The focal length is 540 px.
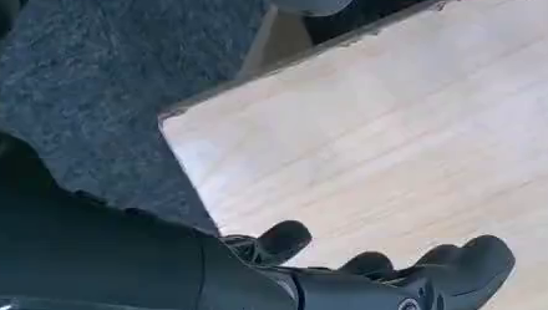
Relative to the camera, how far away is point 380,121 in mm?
180

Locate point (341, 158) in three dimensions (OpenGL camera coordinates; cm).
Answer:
(2.4, -0.1, -18.9)

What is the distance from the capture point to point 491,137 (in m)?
0.179

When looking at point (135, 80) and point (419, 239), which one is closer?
point (419, 239)

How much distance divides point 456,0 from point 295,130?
0.223 ft

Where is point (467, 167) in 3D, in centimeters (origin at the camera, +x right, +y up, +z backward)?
(6.9, -0.5, -18.6)

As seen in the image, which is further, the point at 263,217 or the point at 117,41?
the point at 117,41

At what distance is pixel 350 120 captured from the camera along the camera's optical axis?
181 millimetres

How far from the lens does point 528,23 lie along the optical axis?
158mm

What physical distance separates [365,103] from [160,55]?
0.851 m

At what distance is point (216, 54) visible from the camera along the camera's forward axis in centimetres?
97.2

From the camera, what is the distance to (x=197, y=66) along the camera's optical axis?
0.986 m

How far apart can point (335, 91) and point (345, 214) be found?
49 millimetres

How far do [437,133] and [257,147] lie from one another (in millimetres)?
63

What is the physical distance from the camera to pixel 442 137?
0.181 metres

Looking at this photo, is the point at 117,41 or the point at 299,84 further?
the point at 117,41

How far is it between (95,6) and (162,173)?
1.075 ft

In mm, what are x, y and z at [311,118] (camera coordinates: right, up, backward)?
(13, 12, -183)

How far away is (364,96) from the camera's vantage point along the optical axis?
177mm

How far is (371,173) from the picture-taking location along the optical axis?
0.191m

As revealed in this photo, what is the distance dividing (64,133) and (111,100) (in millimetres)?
117
